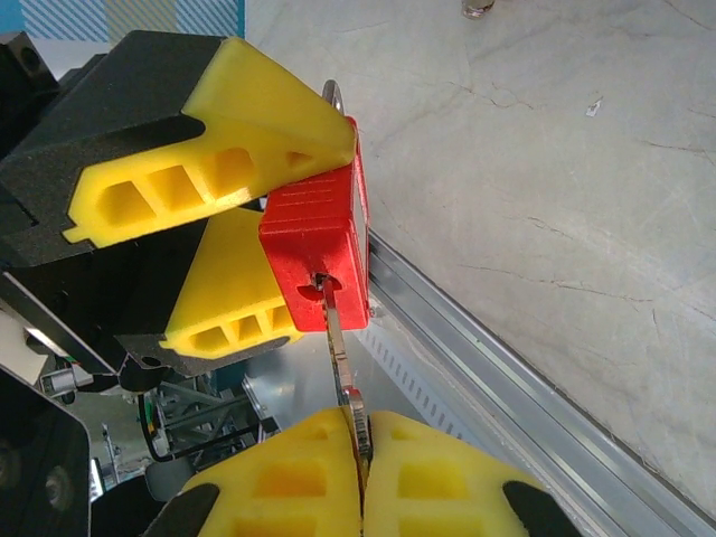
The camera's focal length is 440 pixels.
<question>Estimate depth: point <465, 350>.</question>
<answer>35.2 centimeters</answer>
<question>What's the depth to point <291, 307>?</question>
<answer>11.1 centimeters</answer>
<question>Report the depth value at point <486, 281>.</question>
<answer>32.0 centimeters</answer>
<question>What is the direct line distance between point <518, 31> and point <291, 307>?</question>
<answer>24.0 centimeters</answer>
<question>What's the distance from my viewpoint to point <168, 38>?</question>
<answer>10.8 centimeters</answer>
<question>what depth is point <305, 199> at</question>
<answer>9.8 centimeters</answer>
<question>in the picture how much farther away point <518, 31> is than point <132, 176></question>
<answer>17.0 centimeters</answer>
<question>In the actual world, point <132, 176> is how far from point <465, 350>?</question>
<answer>30.8 centimeters</answer>
